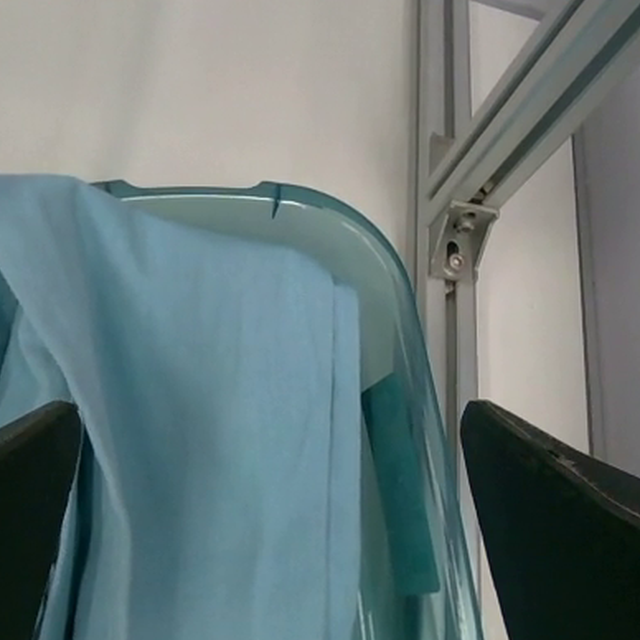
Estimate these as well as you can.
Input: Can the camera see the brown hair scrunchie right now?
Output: No
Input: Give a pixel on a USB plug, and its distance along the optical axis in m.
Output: There isn't a USB plug in this view.
